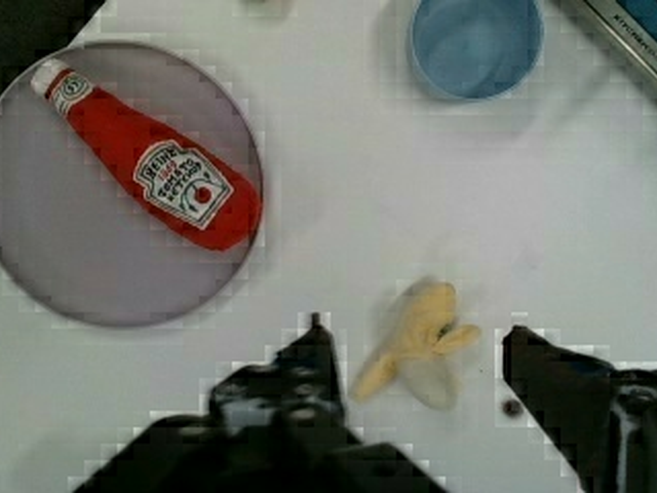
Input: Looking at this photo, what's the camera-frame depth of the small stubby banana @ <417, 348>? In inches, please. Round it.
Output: 23 in.
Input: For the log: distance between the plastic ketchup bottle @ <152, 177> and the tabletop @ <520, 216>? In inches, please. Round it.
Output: 13 in.
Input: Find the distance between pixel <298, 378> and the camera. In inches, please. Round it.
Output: 5 in.
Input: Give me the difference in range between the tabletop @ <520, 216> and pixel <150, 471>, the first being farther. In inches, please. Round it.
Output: 20 in.
